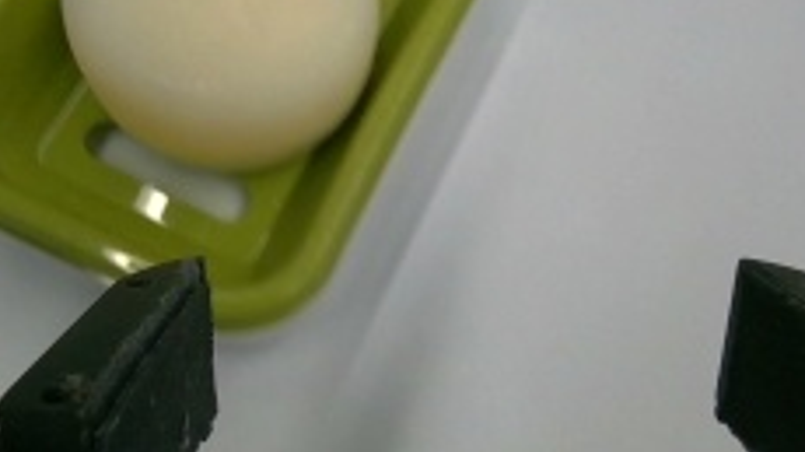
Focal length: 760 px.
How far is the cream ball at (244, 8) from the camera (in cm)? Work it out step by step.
Physical size ≈ 6.6 cm
Opposite edges: (64, 8), (379, 8)
Size in the image = 379 - 64 = 315 px
Depth = focal length × physical size / size in the image = 760 × 6.6 / 315 = 15.9 cm
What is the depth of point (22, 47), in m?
0.17
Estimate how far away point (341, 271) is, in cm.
18.8
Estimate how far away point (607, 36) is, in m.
0.21
